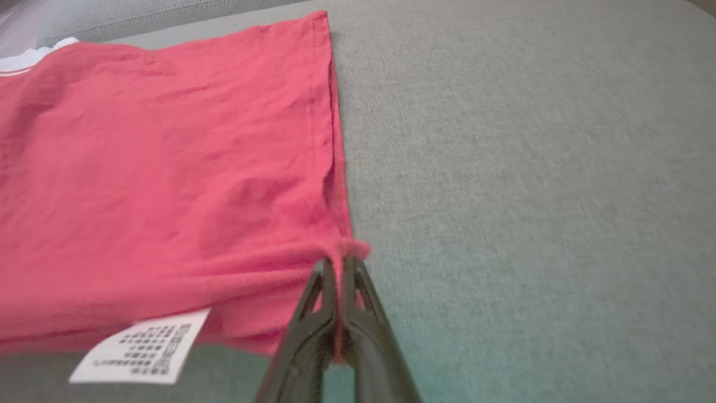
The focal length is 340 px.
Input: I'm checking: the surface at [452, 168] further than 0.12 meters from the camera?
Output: Yes.
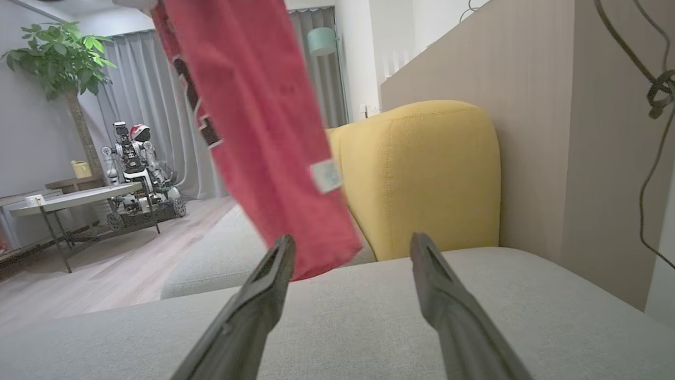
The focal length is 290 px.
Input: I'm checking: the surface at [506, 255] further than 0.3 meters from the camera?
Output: Yes.
